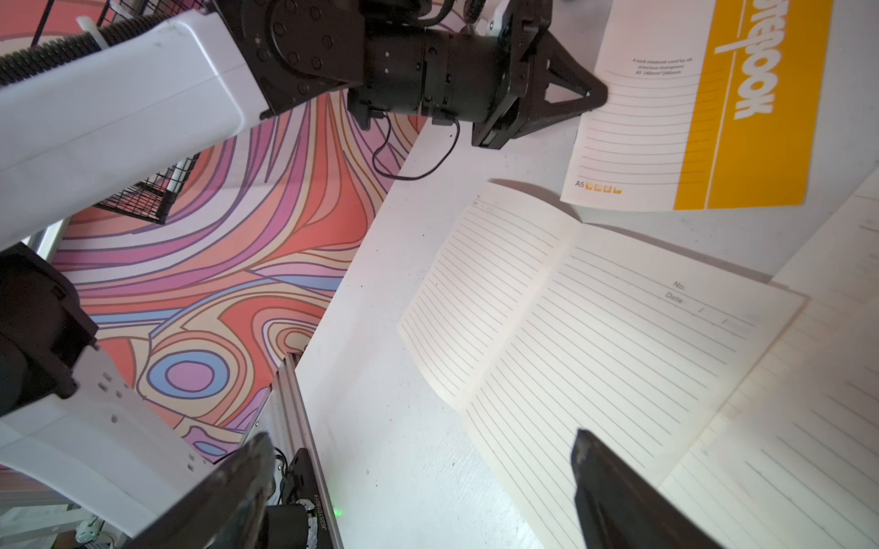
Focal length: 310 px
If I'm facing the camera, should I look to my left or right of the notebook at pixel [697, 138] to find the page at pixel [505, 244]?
right

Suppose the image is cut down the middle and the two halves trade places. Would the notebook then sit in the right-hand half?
no

